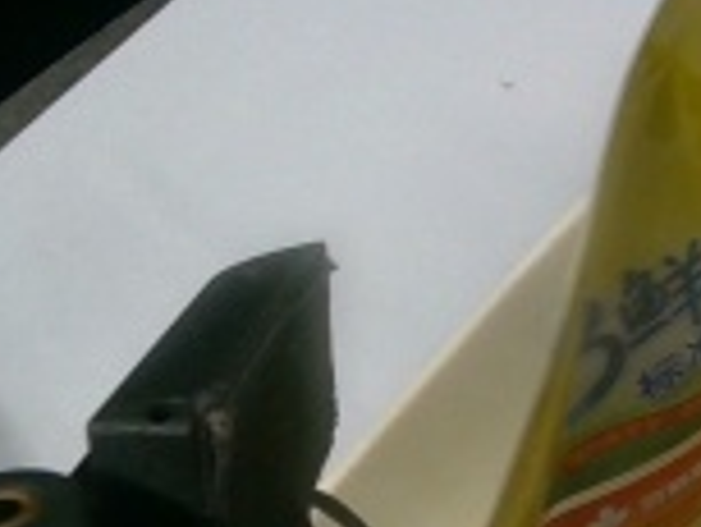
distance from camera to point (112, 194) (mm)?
around 426 millimetres
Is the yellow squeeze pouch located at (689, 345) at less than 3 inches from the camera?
no
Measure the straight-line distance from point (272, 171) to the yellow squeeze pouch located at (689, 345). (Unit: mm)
around 279 millimetres
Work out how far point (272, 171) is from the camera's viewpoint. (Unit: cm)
around 40.3 centimetres
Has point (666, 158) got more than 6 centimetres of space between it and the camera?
yes
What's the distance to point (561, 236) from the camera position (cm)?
around 22.3 centimetres
